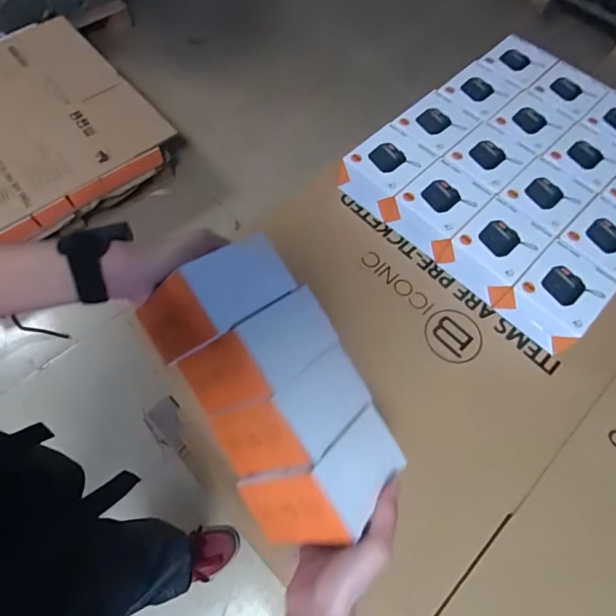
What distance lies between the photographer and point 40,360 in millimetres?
1318

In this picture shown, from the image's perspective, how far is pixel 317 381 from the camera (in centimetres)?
38.3

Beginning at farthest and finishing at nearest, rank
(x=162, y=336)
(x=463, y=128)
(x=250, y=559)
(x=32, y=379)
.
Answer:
(x=32, y=379) > (x=250, y=559) > (x=463, y=128) > (x=162, y=336)

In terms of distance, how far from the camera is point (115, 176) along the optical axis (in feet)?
4.703

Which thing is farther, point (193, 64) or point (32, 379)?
point (193, 64)

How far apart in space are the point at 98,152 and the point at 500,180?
1.237m

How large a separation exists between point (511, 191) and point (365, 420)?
1.387ft

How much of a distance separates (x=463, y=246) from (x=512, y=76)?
35.6 centimetres

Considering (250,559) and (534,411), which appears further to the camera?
(250,559)

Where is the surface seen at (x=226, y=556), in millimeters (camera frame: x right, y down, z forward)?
(-206, 624, 1118)

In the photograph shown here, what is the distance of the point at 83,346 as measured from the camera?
4.387 ft

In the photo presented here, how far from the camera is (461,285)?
0.630 metres

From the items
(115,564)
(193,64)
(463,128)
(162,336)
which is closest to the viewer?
(162,336)

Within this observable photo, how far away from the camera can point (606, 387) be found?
1.849 ft

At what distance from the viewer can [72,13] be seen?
1.866 meters

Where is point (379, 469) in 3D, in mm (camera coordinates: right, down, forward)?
(60, 136, 376)

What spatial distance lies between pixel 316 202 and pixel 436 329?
28.3 centimetres

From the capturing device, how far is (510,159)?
2.139 ft

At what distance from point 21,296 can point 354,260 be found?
0.430m

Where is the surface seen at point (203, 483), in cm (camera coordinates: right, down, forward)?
(-28.6, 47.8, 121.0)

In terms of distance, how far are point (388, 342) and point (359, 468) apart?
0.286 meters

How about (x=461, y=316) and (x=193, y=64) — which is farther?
(x=193, y=64)

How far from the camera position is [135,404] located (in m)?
1.259
